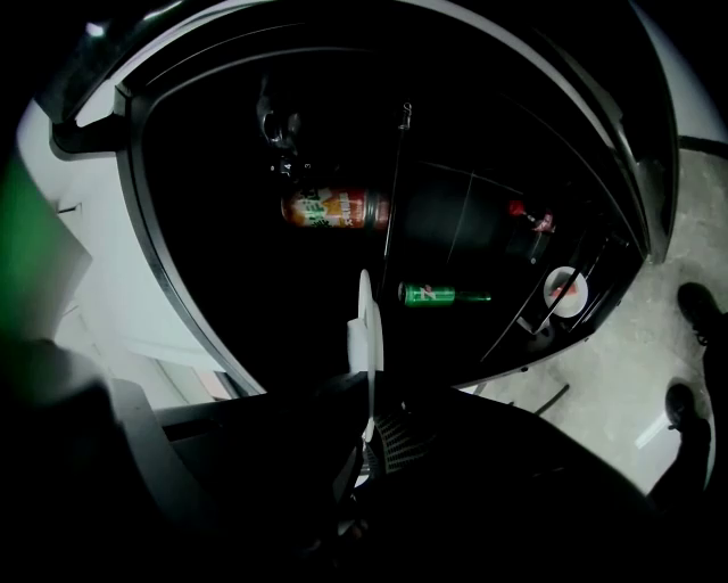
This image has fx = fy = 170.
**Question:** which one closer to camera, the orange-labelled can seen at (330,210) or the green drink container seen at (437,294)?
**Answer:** The orange-labelled can

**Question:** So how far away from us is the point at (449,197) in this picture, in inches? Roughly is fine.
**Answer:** About 12 in

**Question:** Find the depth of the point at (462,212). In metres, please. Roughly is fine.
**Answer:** About 0.33 m

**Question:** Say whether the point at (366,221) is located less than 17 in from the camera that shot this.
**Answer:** Yes

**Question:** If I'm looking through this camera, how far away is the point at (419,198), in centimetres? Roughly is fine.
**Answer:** About 31 cm

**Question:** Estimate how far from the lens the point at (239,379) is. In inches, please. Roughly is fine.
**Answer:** About 7 in

